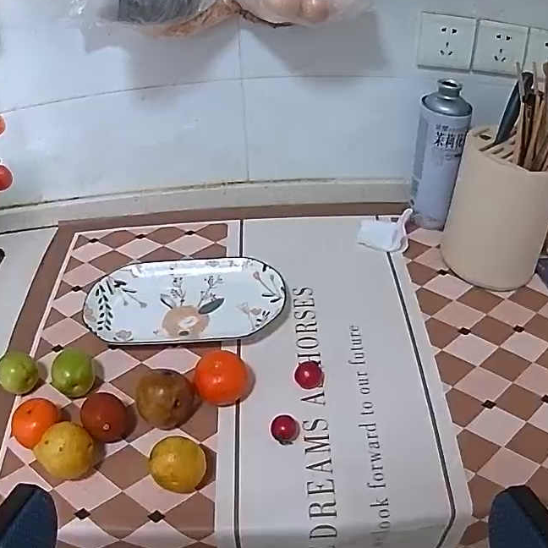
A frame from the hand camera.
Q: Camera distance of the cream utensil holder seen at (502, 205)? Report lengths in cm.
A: Roughly 62.2 centimetres.
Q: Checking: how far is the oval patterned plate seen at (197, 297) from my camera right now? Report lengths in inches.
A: 28.4 inches.
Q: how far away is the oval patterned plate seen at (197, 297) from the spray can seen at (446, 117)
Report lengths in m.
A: Close to 0.442 metres.
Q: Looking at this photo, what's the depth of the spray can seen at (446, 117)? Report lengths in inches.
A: 26.6 inches, roughly.
